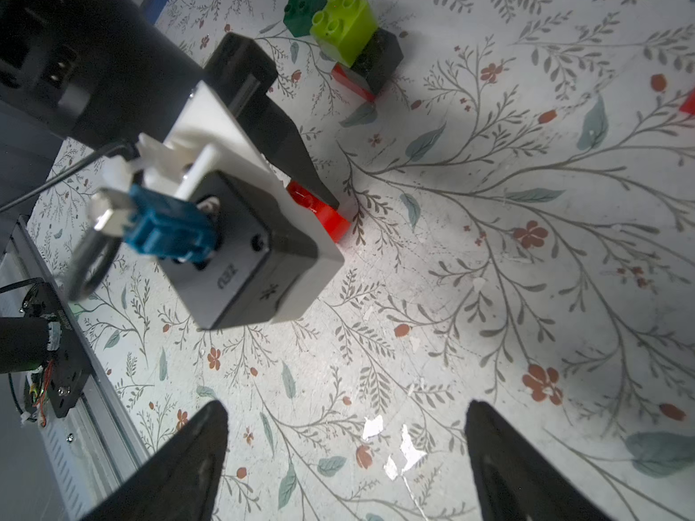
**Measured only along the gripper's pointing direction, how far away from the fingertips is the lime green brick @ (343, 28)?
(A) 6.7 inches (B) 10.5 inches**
(A) 6.7 inches

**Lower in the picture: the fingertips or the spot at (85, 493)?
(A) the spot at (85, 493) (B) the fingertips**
(A) the spot at (85, 493)

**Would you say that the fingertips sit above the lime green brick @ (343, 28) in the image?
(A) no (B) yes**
(A) no

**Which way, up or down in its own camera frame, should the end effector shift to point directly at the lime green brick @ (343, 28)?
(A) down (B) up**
(B) up

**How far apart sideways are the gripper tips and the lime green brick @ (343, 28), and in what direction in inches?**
left: 0.2 inches

